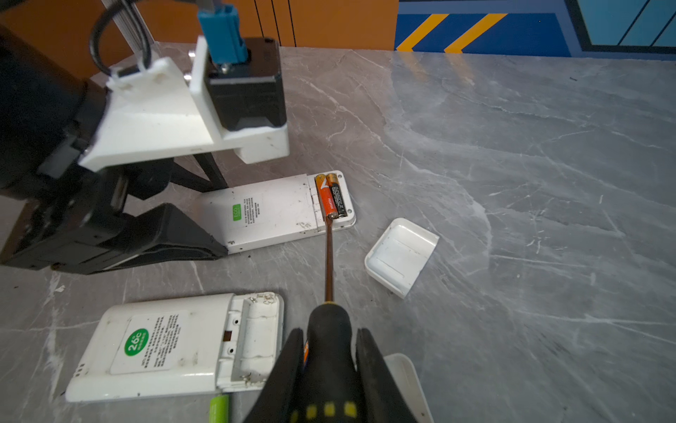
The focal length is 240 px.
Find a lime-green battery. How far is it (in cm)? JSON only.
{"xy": [218, 408], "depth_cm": 13.8}
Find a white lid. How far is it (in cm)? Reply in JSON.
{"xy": [400, 255], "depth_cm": 19.1}
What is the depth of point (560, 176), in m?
0.228
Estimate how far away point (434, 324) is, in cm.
16.0
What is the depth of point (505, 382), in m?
0.139
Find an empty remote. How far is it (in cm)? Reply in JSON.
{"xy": [171, 344], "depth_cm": 15.1}
